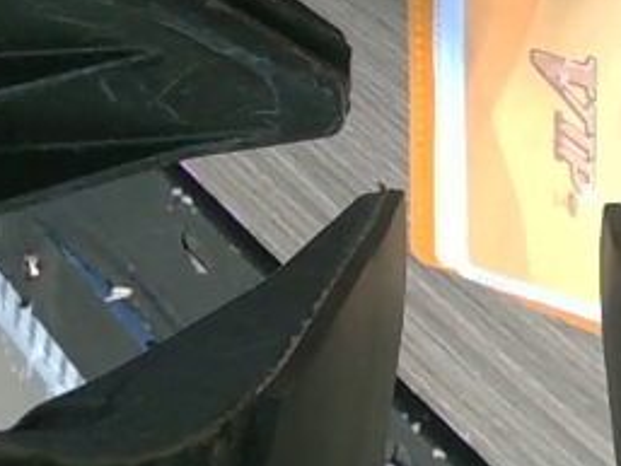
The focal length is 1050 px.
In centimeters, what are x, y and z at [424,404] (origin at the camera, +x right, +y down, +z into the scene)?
(3.0, 4.4, 27.6)

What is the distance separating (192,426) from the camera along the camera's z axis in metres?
0.075

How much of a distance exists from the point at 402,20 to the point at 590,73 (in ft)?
0.200

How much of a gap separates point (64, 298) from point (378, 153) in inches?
6.89

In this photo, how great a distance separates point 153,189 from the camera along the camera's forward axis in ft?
1.124

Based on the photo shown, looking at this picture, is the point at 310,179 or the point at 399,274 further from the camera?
the point at 310,179

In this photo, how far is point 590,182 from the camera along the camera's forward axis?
0.658 ft

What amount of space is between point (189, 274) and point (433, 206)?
0.117m

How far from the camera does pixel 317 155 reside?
0.914 ft

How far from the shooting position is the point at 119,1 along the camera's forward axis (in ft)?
0.557

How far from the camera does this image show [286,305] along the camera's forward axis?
10.5 centimetres

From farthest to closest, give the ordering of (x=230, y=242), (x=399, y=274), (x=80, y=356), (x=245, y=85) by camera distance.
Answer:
(x=80, y=356) > (x=230, y=242) > (x=245, y=85) > (x=399, y=274)

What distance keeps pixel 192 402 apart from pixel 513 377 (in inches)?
6.96

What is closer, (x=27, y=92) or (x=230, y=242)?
(x=27, y=92)

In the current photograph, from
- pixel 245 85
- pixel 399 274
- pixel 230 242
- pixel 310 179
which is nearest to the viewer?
pixel 399 274

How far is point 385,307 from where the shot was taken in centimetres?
13.5

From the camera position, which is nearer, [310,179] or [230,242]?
[310,179]

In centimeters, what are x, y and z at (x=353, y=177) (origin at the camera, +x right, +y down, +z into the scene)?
(1.2, -1.4, 27.0)

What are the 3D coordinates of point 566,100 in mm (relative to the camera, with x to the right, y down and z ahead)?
(50, -26, 199)

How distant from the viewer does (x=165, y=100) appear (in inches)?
7.45

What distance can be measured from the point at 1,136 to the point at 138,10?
3.9 centimetres

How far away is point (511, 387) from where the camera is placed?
24.9cm
